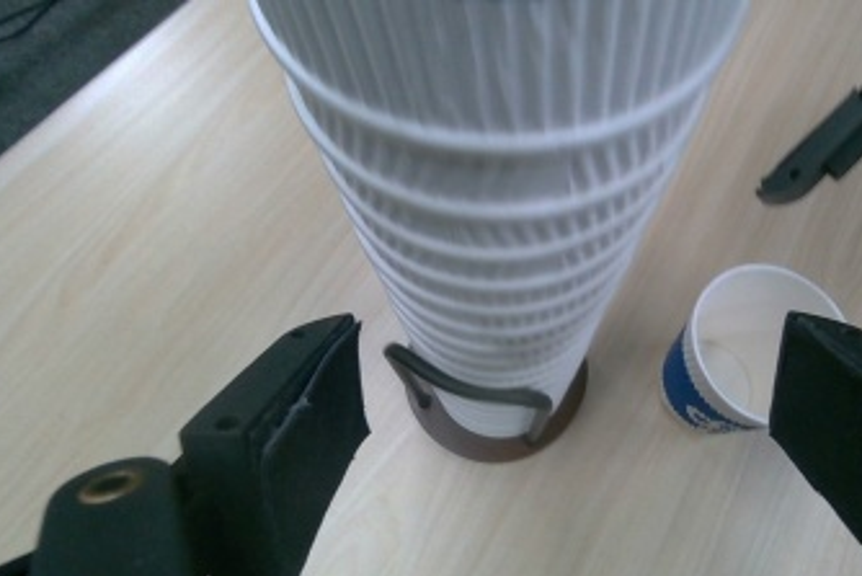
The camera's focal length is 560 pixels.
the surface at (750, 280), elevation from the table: 8.3 centimetres
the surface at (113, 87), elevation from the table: 0.0 centimetres
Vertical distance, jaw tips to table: 22.5 centimetres
